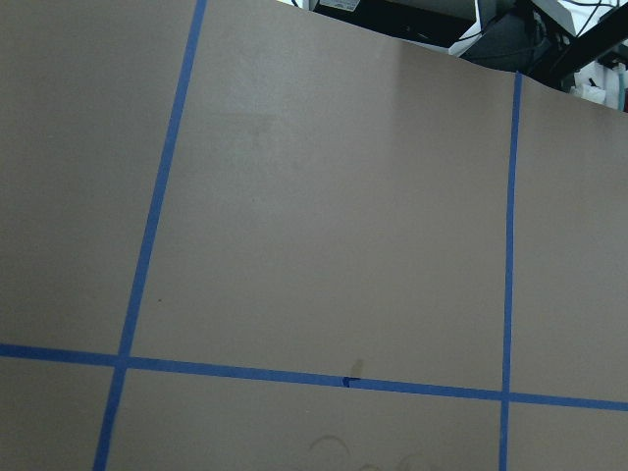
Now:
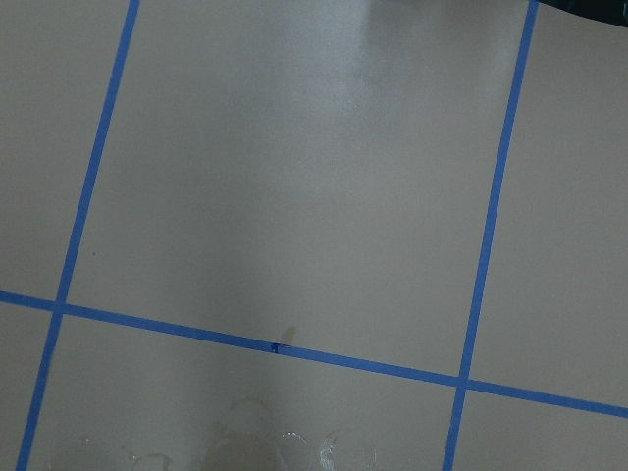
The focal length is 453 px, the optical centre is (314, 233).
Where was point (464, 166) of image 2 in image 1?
[484, 205]
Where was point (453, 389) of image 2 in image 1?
[499, 403]
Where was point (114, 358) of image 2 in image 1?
[186, 411]
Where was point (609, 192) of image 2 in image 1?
[588, 225]
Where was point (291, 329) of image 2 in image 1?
[359, 361]
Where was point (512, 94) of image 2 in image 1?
[512, 146]
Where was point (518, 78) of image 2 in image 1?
[514, 133]
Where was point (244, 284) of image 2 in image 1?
[312, 321]
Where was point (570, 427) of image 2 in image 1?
[588, 425]
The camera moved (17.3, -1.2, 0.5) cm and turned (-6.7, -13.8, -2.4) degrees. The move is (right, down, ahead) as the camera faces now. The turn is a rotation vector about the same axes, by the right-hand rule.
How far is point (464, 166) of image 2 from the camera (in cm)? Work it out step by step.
Match in image 1: (484, 205)
Lens distortion: small
Corrected for the turn = (484, 205) rotated by (6.7, 13.8, 2.4) degrees = (630, 154)
Shift in x = 630 - 464 = 166 px
Pixels from centre = 630 - 314 = 316 px
Depth = (focal length * move right - pixels from centre * move ahead) / shift = (453 * 17.3 - 316 * 0.5) / 166 = (7836.9 - 158) / 166 = 7678.9 / 166 = 46.3 cm
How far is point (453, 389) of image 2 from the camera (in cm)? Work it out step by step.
Match in image 1: (499, 403)
Lens distortion: small
Corrected for the turn = (499, 403) rotated by (6.7, 13.8, 2.4) degrees = (625, 374)
Shift in x = 625 - 453 = 172 px
Pixels from centre = 625 - 314 = 311 px
Depth = (focal length * move right - pixels from centre * move ahead) / shift = (453 * 17.3 - 311 * 0.5) / 172 = (7836.9 - 155.5) / 172 = 7681.4 / 172 = 44.7 cm
